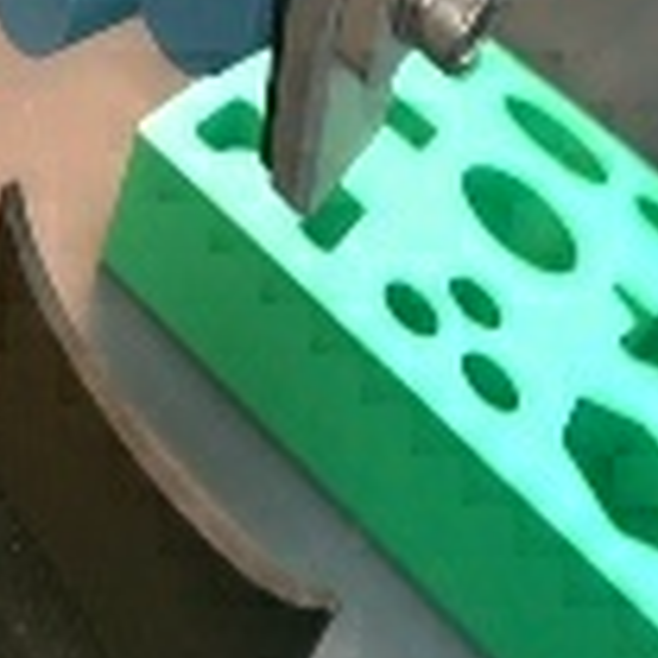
**Does the point at x=306, y=465 lie farther from the camera than the point at x=72, y=604?**
yes

**Depth comparison between the point at x=237, y=433 and the point at x=28, y=623: which is farther?**
the point at x=237, y=433

**How far back from the lens is the point at x=110, y=370?**
approx. 344 mm

**What's the spatial distance between the point at x=306, y=465 and the point at x=28, y=623?**
approx. 120 mm

**How far is the point at x=610, y=471 from me, looking through this camera?**
approx. 388 mm

